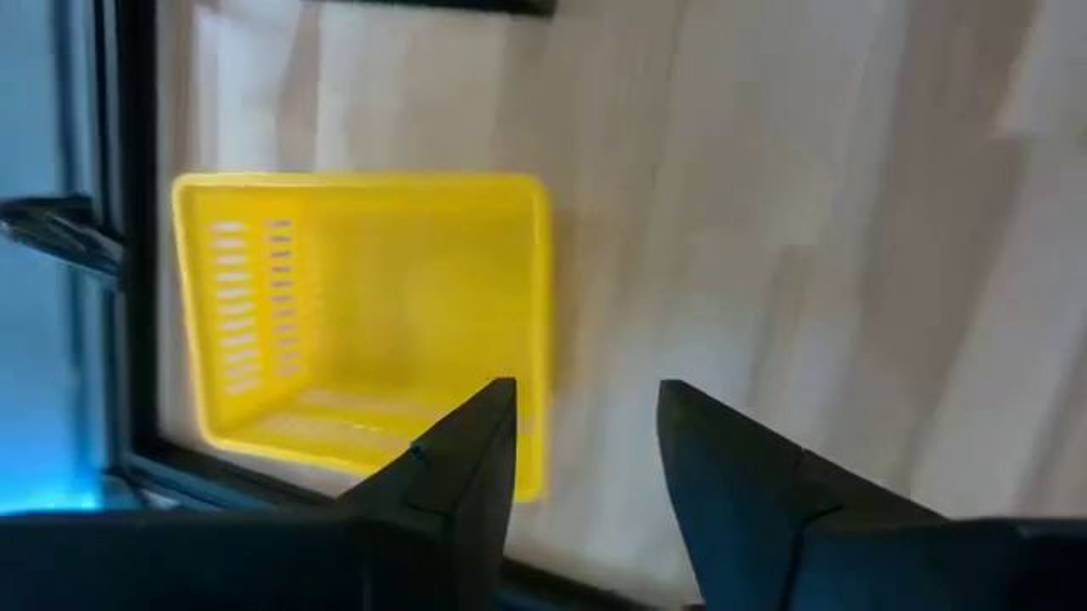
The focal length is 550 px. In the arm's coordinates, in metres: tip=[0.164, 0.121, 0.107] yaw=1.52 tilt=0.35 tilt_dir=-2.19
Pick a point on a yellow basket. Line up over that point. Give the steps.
Yellow basket: pixel (367, 279)
Where the gripper would land: (661, 308)
Error right in the picture ≈ -0.138 m
Error up in the picture ≈ 0.009 m
Picture right, in the arm's axes = (cos(yaw), sin(yaw)) = (cos(1.52), sin(1.52)) = (0.051, 0.999)
Picture up, in the arm's axes = (-sin(yaw), cos(yaw)) = (-0.999, 0.051)
Move = error right · picture right + error up · picture up = -0.138 · (0.051, 0.999) + 0.009 · (-0.999, 0.051) = (-0.016, -0.137) m
New position = tip + move = (0.164, 0.121) + (-0.016, -0.137) = (0.148, -0.016) m
Distance to move = √((-0.016)² + (-0.137)²) = 0.138 m
Lined up already (within 0.02 m)? 0.138 ≥ 0.02, so no
